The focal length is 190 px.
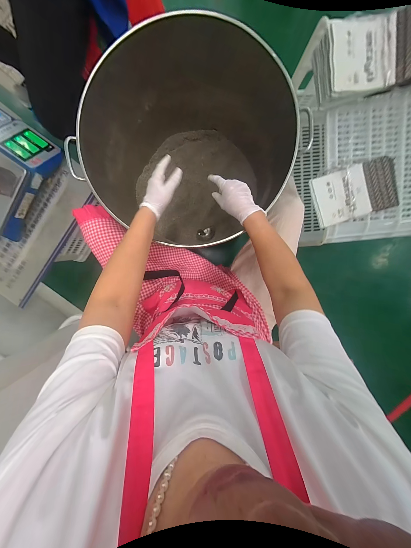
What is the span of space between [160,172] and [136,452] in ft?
1.608

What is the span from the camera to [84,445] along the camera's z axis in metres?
0.168

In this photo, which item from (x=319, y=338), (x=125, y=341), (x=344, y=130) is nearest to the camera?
(x=319, y=338)

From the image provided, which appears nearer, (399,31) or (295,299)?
(295,299)

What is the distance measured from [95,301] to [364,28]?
0.860 meters

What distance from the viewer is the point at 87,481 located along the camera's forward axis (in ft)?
0.495

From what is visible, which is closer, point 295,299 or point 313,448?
point 313,448

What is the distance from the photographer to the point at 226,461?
0.547 ft

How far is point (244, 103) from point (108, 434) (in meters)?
0.916

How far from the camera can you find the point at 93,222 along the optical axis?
50.7cm

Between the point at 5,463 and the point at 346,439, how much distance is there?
0.959 feet

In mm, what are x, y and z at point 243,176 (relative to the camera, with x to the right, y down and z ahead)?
(171, -435, 833)

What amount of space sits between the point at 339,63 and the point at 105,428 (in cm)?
81.8

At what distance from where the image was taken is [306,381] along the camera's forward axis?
0.210 metres

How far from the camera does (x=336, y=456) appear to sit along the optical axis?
0.163 meters

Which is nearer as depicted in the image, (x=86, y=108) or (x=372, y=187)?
(x=86, y=108)

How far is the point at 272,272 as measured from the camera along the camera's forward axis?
1.218 feet

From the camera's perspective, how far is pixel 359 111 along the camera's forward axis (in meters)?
0.534

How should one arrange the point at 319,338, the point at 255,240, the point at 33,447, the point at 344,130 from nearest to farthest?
the point at 33,447, the point at 319,338, the point at 255,240, the point at 344,130

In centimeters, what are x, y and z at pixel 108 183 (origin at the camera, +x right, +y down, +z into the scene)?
(-28.4, -26.6, 54.7)

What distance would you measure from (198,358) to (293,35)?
152.5 centimetres

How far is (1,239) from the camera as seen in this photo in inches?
25.76

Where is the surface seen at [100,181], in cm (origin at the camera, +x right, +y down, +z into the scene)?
(-28.2, -24.6, 50.0)
